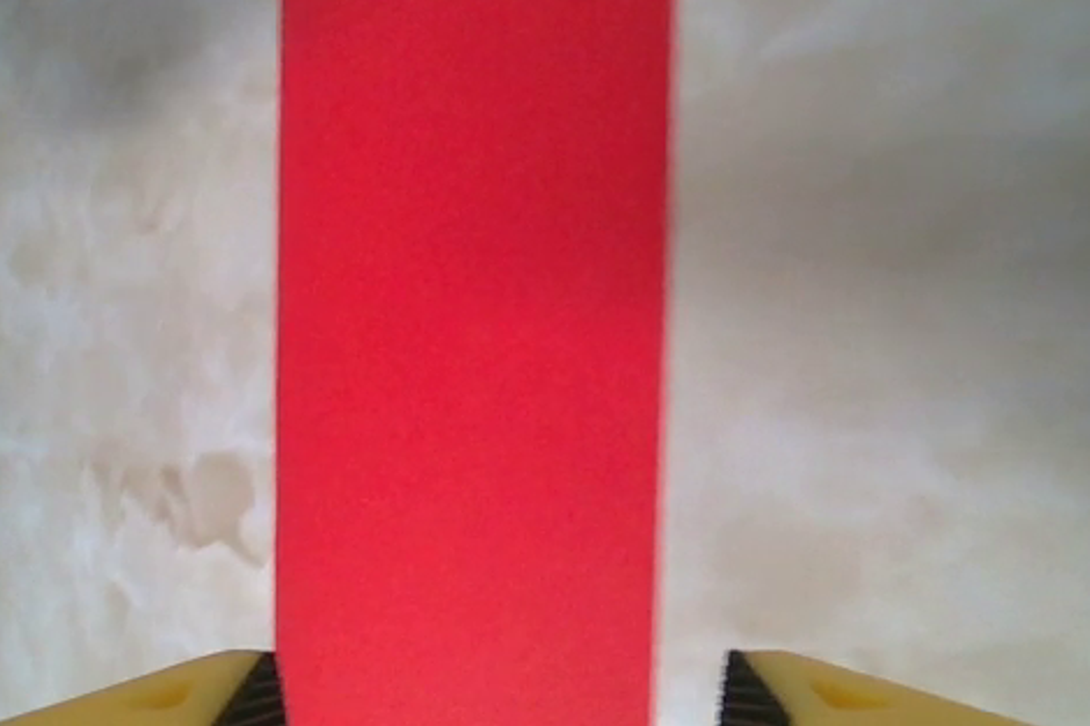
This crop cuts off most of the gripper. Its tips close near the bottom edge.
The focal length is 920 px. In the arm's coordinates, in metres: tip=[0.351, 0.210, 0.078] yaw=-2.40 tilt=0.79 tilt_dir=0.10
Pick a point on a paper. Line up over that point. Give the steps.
Paper: pixel (471, 388)
Where the gripper would land: (765, 566)
Offset right in the image ≈ -0.060 m
Offset up in the image ≈ 0.028 m
Image right, in the arm's axes = (cos(yaw), sin(yaw)) = (cos(-2.40), sin(-2.40)) = (-0.737, -0.675)
Image up, in the arm's axes = (-sin(yaw), cos(yaw)) = (0.675, -0.737)
Move = offset right · image right + offset up · image up = -0.060 · (-0.737, -0.675) + 0.028 · (0.675, -0.737) = (0.063, 0.020) m
New position = tip + move = (0.351, 0.210) + (0.063, 0.020) = (0.414, 0.230) m
Distance to move = √(0.063² + 0.020²) = 0.066 m
Lined up before the move (within 0.02 m)? 0.066 ≥ 0.02, so no
